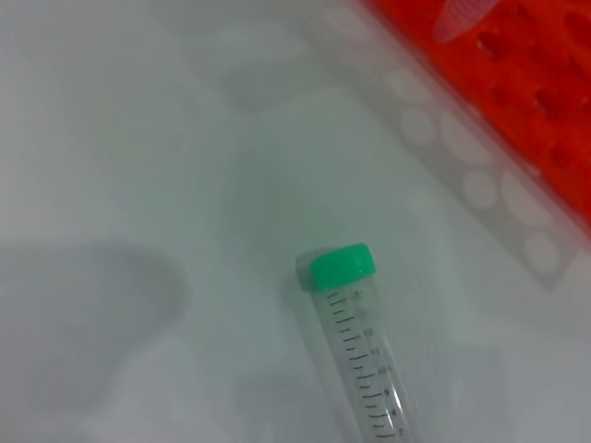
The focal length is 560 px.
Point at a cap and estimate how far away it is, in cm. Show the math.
Position in the image: (342, 267)
Endpoints: (311, 277), (371, 256)
Apparent size = sqrt((371 - 311)^2 + (277 - 256)^2) = 64 px
Physical size ≈ 2.1 cm
Distance = focal length * physical size / apparent size = 560 * 2.1 / 64 = 18.4 cm
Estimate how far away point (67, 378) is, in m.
0.16
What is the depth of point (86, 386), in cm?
15.9
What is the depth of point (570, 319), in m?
0.23
